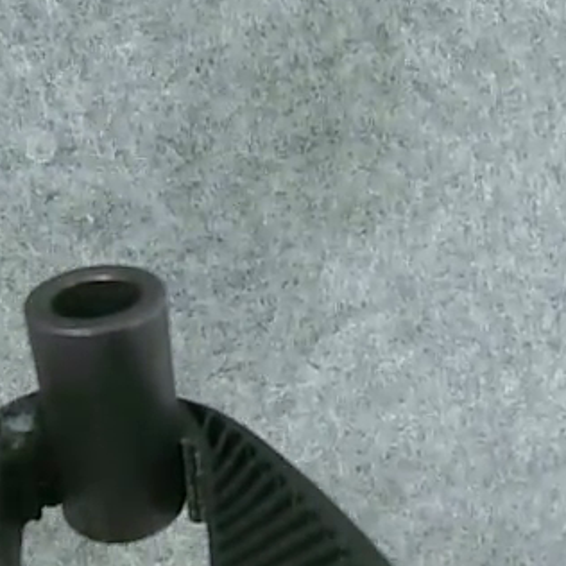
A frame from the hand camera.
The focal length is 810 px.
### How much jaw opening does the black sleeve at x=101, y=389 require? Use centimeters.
2.1 cm

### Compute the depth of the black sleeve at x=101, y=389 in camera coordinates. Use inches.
4.5 in

